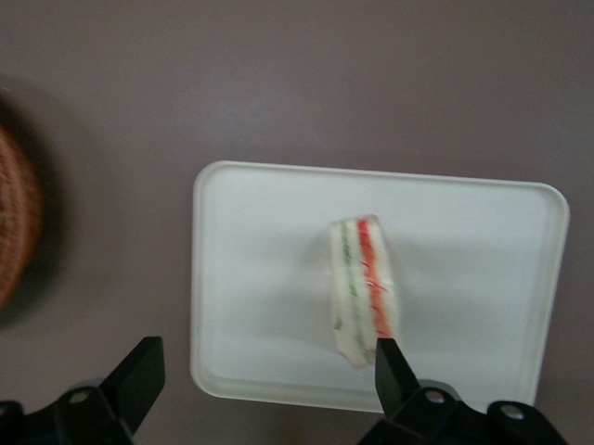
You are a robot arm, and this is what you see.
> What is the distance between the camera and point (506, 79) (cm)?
Looks like 34.9 centimetres.
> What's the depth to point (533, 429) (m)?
Point (533, 429) sits about 0.089 metres away.
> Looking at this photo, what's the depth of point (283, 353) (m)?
I'd estimate 0.407 metres.
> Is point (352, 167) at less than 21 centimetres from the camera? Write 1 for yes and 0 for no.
0
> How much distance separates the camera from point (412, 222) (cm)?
Depth: 37.6 centimetres.
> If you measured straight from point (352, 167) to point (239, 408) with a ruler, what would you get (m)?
roughly 0.307 metres
